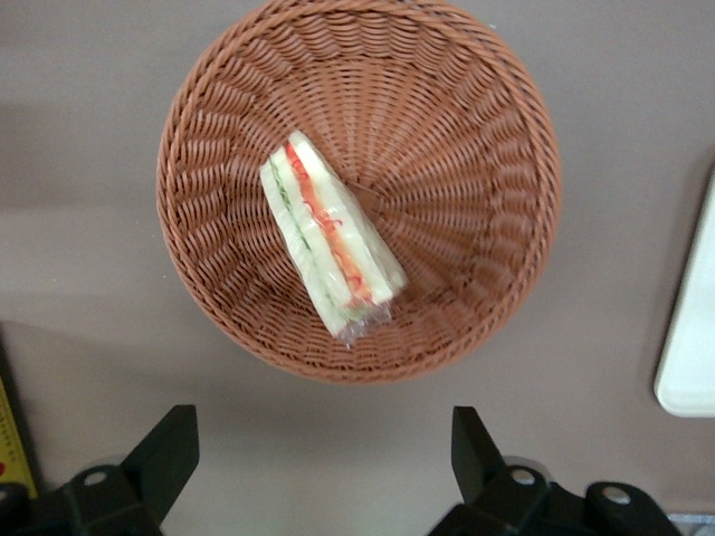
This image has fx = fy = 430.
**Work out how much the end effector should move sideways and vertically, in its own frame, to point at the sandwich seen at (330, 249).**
Left: 0.007 m; up: 0.048 m.

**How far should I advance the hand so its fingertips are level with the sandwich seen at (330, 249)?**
Around 0.126 m.

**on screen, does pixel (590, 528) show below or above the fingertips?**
Below.

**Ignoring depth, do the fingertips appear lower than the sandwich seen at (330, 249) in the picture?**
Yes.

